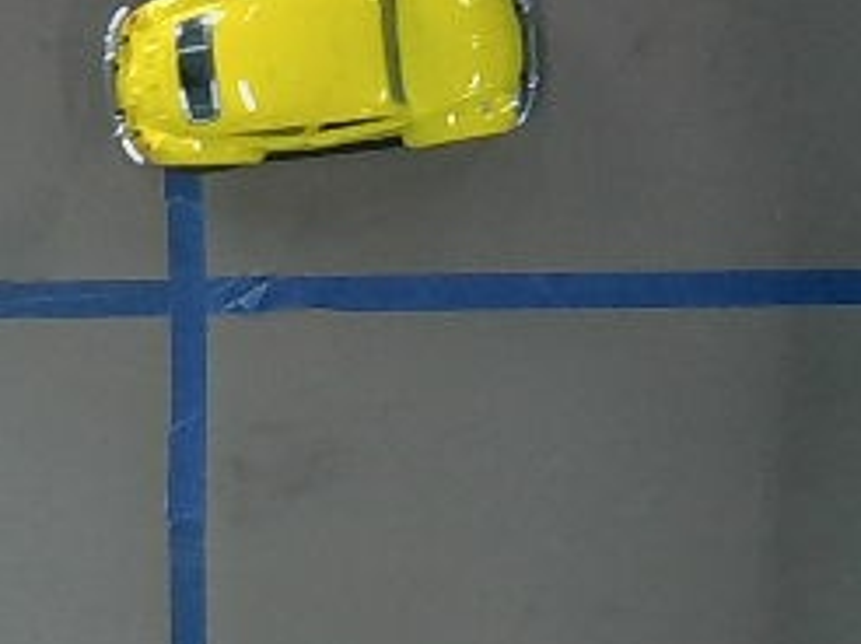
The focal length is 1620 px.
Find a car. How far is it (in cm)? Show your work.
Position in the image: (414, 57)
Opposite edges: (113, 89), (533, 38)
Apparent size = sqrt((533 - 113)^2 + (89 - 38)^2) = 423 px
Real size ≈ 11.1 cm
Distance = focal length * real size / apparent size = 1620 * 11.1 / 423 = 42.5 cm
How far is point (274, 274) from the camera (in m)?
0.450
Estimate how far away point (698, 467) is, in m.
0.458
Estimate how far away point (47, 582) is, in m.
0.457
